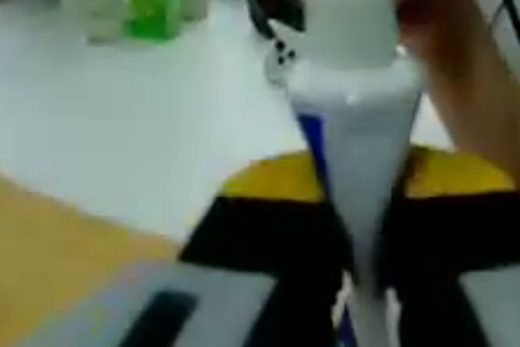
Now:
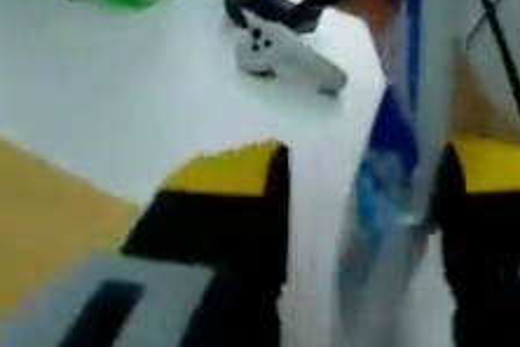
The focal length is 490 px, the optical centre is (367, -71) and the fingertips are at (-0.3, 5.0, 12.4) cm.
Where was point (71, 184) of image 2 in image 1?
[112, 229]
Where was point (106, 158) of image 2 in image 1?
[147, 194]
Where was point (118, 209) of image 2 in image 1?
[160, 244]
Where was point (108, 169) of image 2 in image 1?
[149, 207]
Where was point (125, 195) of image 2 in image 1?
[165, 232]
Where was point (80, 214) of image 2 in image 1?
[120, 252]
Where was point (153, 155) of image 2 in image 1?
[192, 185]
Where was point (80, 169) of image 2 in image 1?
[119, 213]
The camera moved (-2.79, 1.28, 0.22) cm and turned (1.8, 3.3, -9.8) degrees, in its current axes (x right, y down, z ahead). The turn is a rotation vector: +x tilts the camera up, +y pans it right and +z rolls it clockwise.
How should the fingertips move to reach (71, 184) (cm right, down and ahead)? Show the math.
Same point in image 1: (112, 229)
Lens distortion: too large to triangulate
Depth by eye ≈ 17.6 cm
Right of the camera ≈ -13.9 cm
Down from the camera ≈ 11.9 cm
Offset = (right, down, depth) - fingertips = (-13.9, 11.9, 17.6) - (-0.3, 5.0, 12.4) = (-13.6, 6.9, 5.2) cm
Between the fingers? no
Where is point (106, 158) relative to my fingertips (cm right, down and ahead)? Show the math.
Same point in image 1: (147, 194)
Lens distortion: too large to triangulate
Depth by eye ≈ 25.7 cm
Right of the camera ≈ -16.7 cm
Down from the camera ≈ 14.6 cm
Offset = (right, down, depth) - fingertips = (-16.7, 14.6, 25.7) - (-0.3, 5.0, 12.4) = (-16.4, 9.6, 13.3) cm
Between the fingers? no
